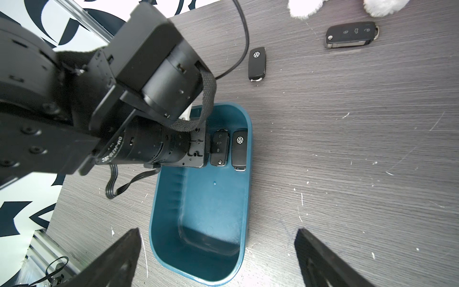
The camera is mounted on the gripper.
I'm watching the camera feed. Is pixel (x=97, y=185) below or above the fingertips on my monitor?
above
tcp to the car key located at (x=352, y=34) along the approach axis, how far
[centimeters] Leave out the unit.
24
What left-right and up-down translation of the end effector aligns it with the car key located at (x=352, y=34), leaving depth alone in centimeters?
21 right and 12 up
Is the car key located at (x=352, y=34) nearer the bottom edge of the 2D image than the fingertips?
no
